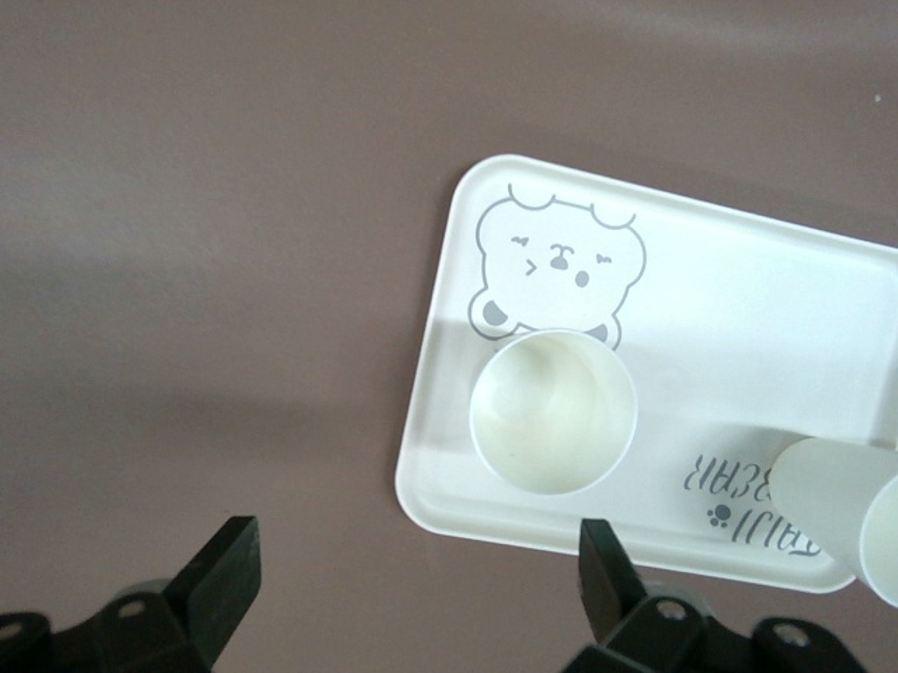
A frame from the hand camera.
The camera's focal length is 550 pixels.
lateral move to align with the cream bear-printed tray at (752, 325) (centimetres)	19.4 to the right
the cream bear-printed tray distance from lens (centimetres)	33.2
